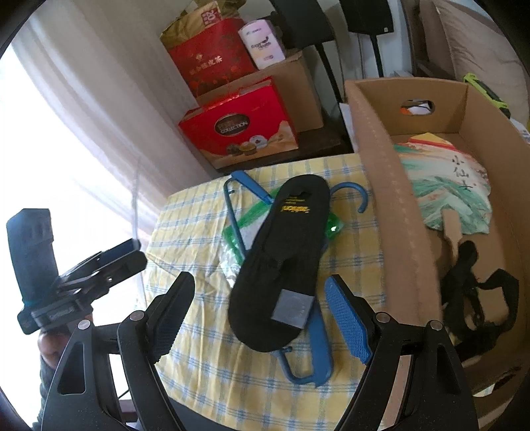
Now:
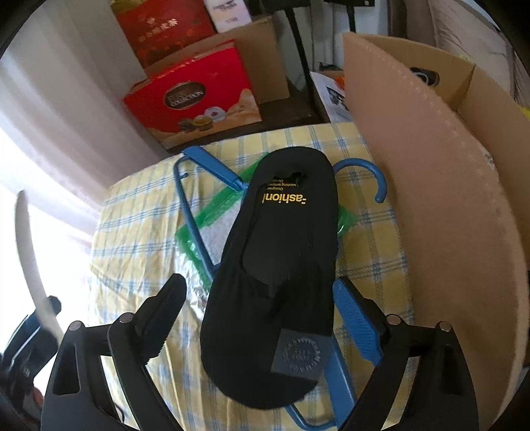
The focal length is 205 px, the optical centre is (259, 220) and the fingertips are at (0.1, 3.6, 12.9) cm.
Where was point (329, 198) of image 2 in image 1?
[323, 210]
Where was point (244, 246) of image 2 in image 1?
[265, 238]
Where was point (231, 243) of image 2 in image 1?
[258, 237]
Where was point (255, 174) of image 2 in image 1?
[279, 193]
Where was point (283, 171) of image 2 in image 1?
[295, 191]
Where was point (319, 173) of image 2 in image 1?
[319, 193]
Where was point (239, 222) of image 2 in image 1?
[265, 223]
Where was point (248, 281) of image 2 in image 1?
[265, 259]
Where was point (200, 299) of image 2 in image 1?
[234, 274]
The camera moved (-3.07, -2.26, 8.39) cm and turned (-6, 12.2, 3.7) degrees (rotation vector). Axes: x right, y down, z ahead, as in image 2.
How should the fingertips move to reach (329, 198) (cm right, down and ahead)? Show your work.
In image 1: (323, 210)
Lens distortion: small
With the camera's turn undone = (323, 210) rotated by (6, -12.2, -3.7) degrees = (276, 186)
Disparity in x = 276 - 329 = -53 px
Pixels from centre = 276 - 259 = 17 px
Depth = (focal length · move right - pixels from centre · move ahead) / disparity = (205 · (-3.07) - 17 · 8.39) / (-53) = (-629.35 - 142.63) / (-53) = -771.98 / (-53) = 14.6 cm
Right of the camera ≈ 5.2 cm
Down from the camera ≈ -1.6 cm
Offset = (right, down, depth) - fingertips = (5.2, -1.6, 14.6) - (0.1, 3.6, 12.9) = (5.1, -5.2, 1.7) cm
Between the fingers? no
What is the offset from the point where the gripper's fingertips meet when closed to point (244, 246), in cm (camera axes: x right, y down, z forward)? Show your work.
In image 1: (265, 238)
Lens distortion: small
With the camera's turn undone = (265, 238) rotated by (6, -12.2, -3.7) degrees = (221, 218)
Disparity in y = 218 - 246 = -28 px
Pixels from centre = 218 - 220 = -2 px
Depth = (focal length · move down - pixels from centre · move ahead) / disparity = (205 · (-2.26) - (-2) · 8.39) / (-28) = (-463.3 - (-16.78)) / (-28) = -446.52 / (-28) = 15.9 cm
Right of the camera = (x - centre x) · depth / focal length = (244 - 259) · 15.9 / 205 = -1.2 cm
Down from the camera = (y - centre y) · depth / focal length = (246 - 220) · 15.9 / 205 = 2.0 cm
Offset = (right, down, depth) - fingertips = (-1.2, 2.0, 15.9) - (0.1, 3.6, 12.9) = (-1.3, -1.6, 3.0) cm
Between the fingers? no
